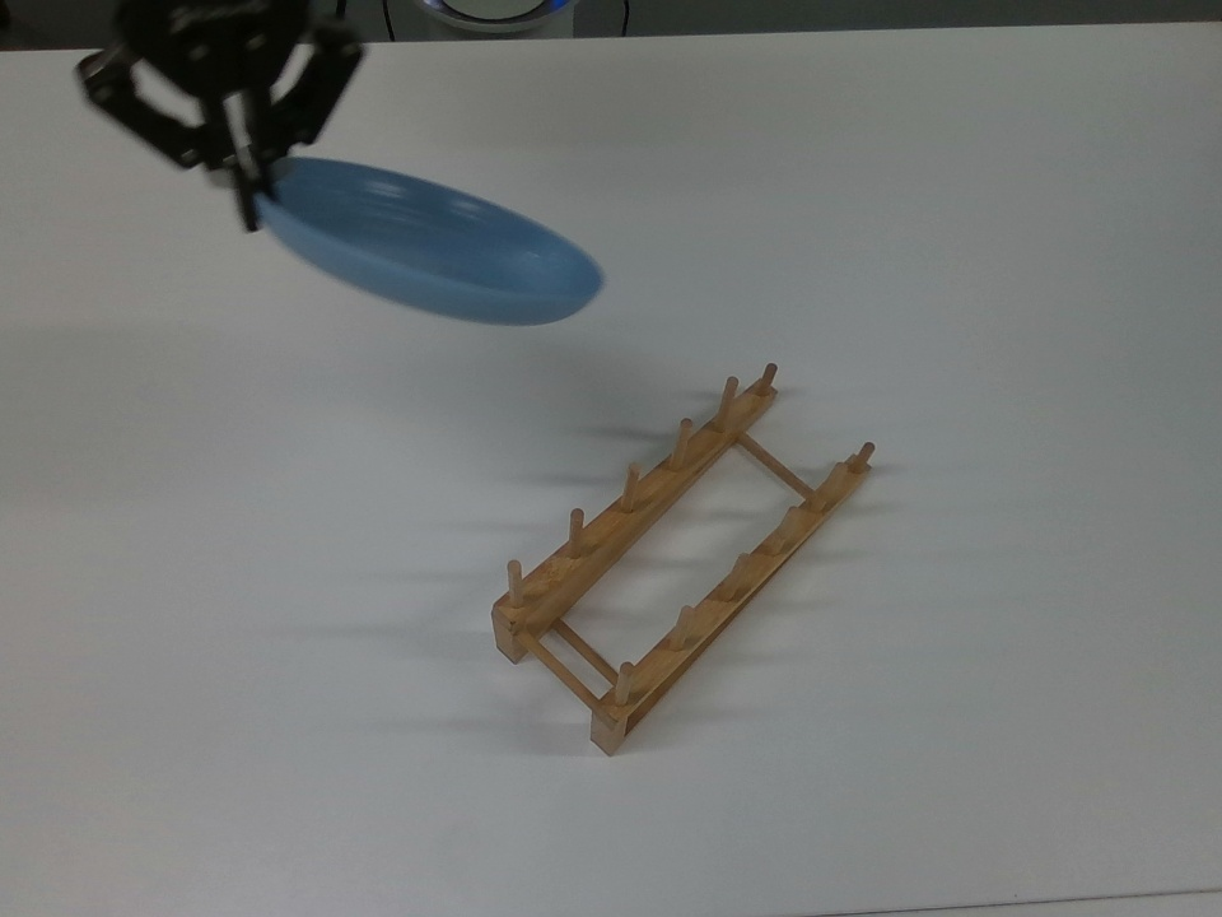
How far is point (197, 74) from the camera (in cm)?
49.6
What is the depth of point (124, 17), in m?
0.48
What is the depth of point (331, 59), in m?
0.53
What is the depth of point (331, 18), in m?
0.52
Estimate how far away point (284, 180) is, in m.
0.56
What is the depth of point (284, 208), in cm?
57.1
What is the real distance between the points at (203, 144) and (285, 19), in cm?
7.1
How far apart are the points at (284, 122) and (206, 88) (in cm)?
4.6
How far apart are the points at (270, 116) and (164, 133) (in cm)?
4.7
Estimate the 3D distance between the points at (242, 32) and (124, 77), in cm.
5.5
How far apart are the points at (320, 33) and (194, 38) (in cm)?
6.0
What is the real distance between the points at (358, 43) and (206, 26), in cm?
6.8
